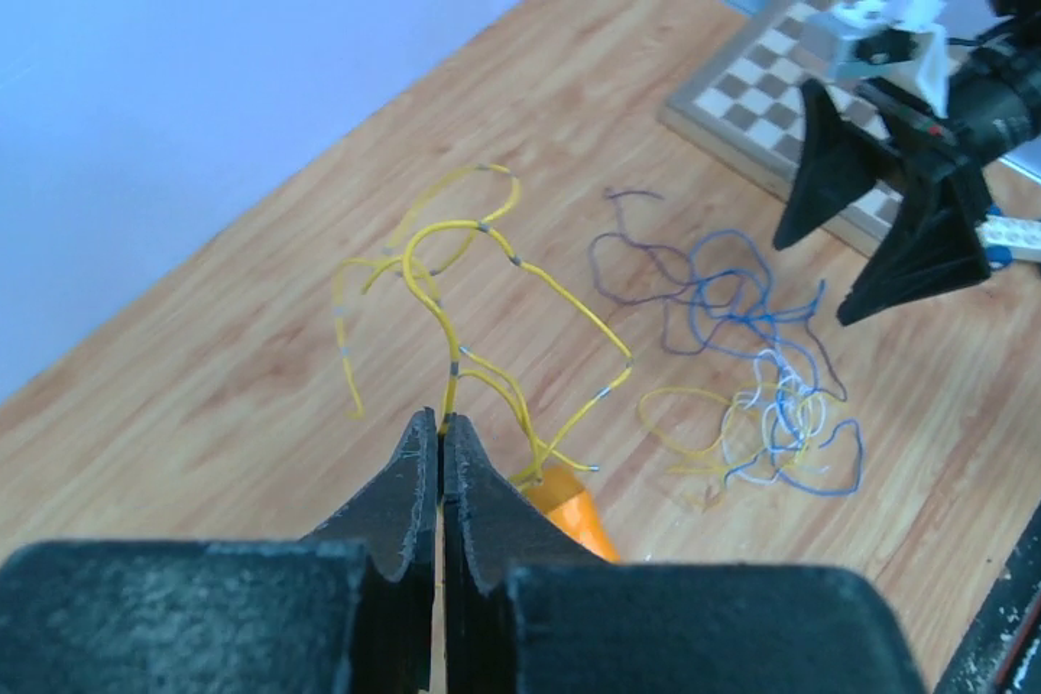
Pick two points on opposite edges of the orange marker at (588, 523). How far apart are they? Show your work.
Real size ≈ 8.1 cm
Endpoints: (542, 478), (617, 552)
Size in the image = √((617 − 542)² + (552 − 478)²) = 105 px
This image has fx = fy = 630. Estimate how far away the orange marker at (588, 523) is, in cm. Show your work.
Distance = focal length × real size / size in the image = 630 × 8.1 / 105 = 48.6 cm
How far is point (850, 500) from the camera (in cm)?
51.5
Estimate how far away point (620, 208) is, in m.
0.629
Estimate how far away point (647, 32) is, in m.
0.729
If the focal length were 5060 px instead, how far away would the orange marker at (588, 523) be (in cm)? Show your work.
Distance = focal length × real size / size in the image = 5060 × 8.1 / 105 = 390.3 cm
